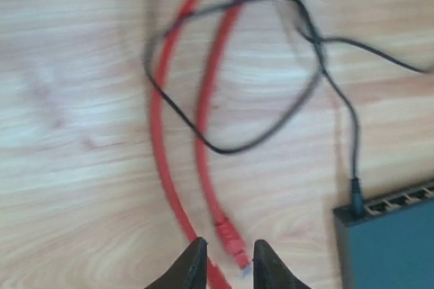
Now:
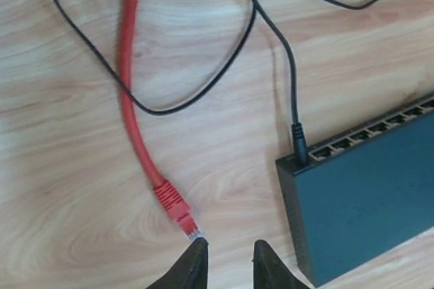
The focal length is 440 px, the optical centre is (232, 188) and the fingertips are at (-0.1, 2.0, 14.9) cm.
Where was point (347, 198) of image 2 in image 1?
[400, 252]
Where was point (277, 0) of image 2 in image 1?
[347, 65]
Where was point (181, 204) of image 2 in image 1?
[238, 241]
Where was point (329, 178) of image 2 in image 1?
[384, 231]
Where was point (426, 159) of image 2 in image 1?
out of view
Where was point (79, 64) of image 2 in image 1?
[163, 112]
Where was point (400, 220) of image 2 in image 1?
out of view
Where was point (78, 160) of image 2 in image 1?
[153, 192]
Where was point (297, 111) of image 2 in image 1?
[357, 166]
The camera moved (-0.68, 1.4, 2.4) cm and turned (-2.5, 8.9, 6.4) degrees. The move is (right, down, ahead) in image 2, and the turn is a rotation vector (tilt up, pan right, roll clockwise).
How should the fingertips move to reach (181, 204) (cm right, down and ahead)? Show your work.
Match in image 1: (238, 241)
Lens distortion: small
Corrected for the turn = (238, 241) rotated by (2.5, -8.9, -6.4) degrees = (174, 225)
Shift in y = 225 - 204 = 21 px
Pixels from centre = 225 - 188 = 37 px
Depth = (focal length * move down - pixels from centre * move ahead) / shift = (440 * 1.4 - 37 * 2.4) / 21 = (616 - 88.8) / 21 = 527.2 / 21 = 25.1 cm
Right of the camera = (x - centre x) * depth / focal length = (181 - 232) * 25.1 / 440 = -2.9 cm
Down from the camera = (y - centre y) * depth / focal length = (204 - 188) * 25.1 / 440 = 0.9 cm
From the fingertips = (right, down, depth) - fingertips = (-2.9, 0.9, 25.1) - (-0.1, 2.0, 14.9) = (-2.8, -1.1, 10.2) cm
Would closing now pinch that exact spot? no
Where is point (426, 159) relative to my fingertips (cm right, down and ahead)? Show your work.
Match in image 1: out of view, so can't triangulate
Depth ~ 30.6 cm
Right of the camera = (x - centre x) * depth / focal length = (426 - 232) * 30.6 / 440 = 13.5 cm
Down from the camera = (y - centre y) * depth / focal length = (159 - 188) * 30.6 / 440 = -2.0 cm
From the fingertips = (right, down, depth) - fingertips = (13.5, -2.0, 30.6) - (-0.1, 2.0, 14.9) = (13.6, -4.0, 15.7) cm
Would closing now pinch that exact spot? no
